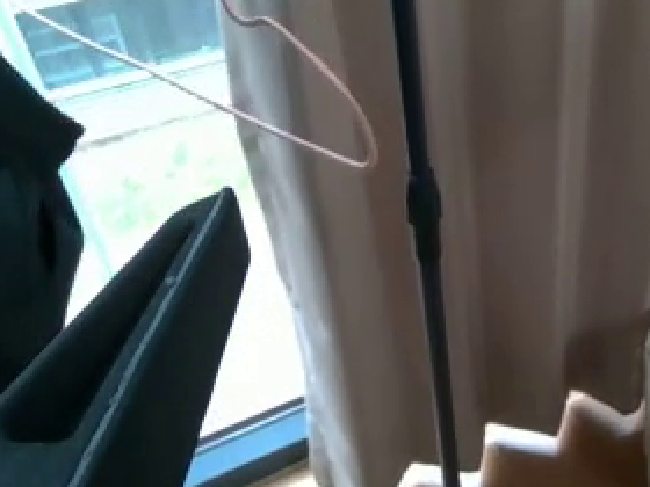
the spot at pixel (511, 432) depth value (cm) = 138.7
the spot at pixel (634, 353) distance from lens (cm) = 125.1
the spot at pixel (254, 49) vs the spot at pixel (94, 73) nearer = spot at pixel (254, 49)
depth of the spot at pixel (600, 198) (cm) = 108.7
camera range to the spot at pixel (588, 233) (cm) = 111.4
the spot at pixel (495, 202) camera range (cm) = 103.1
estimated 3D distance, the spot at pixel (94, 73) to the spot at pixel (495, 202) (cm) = 53.0
